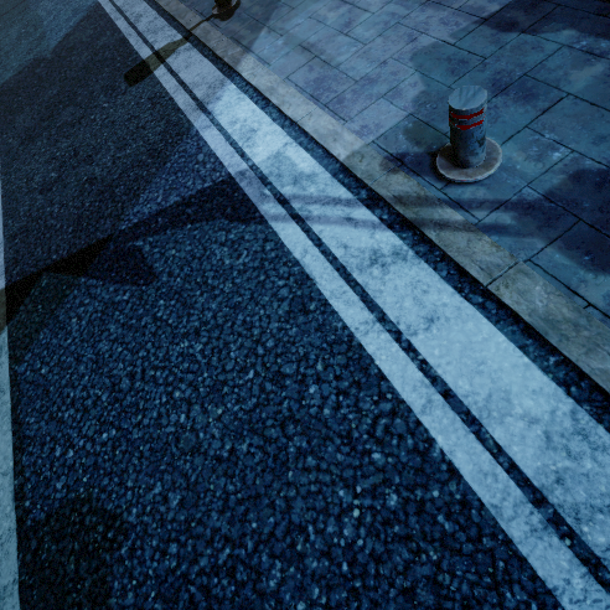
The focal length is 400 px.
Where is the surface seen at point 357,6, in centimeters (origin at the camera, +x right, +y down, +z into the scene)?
(63, -357, 445)

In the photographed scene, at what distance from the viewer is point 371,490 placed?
230 cm

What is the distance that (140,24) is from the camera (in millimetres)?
6551

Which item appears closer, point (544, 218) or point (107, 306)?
point (544, 218)

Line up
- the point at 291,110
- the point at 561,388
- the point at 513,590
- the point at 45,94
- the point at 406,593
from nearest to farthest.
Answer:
1. the point at 513,590
2. the point at 406,593
3. the point at 561,388
4. the point at 291,110
5. the point at 45,94

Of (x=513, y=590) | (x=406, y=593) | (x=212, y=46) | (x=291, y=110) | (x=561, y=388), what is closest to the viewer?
(x=513, y=590)

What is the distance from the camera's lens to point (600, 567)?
1.87m

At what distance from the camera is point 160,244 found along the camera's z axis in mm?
3778

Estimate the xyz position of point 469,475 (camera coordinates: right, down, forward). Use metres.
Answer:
(0.85, 0.87, 2.17)

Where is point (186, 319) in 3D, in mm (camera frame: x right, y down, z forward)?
(-979, 104, 3263)

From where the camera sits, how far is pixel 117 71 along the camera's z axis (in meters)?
5.98

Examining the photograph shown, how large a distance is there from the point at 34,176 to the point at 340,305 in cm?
507

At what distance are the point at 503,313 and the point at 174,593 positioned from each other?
2.53 metres

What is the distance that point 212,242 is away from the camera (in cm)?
355

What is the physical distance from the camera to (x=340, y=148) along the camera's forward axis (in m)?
3.49

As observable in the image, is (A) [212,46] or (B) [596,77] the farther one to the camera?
(A) [212,46]

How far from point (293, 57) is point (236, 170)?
68.9 inches

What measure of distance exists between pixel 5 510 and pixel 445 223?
3.87 m

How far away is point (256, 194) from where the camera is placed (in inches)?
143

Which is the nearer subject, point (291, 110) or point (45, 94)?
point (291, 110)

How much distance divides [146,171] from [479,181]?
11.6 ft

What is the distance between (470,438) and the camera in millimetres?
2236

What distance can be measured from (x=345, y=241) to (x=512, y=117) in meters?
1.63
